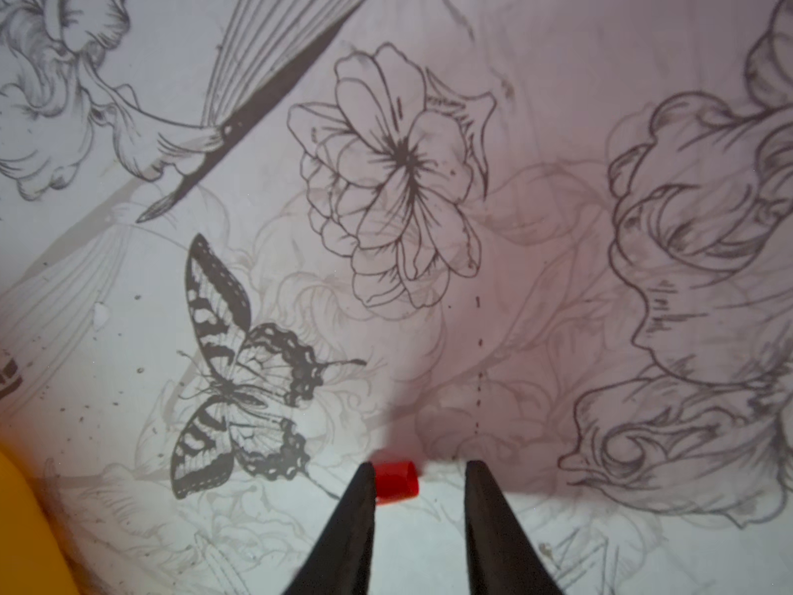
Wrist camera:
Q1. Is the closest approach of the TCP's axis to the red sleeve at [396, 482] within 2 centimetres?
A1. yes

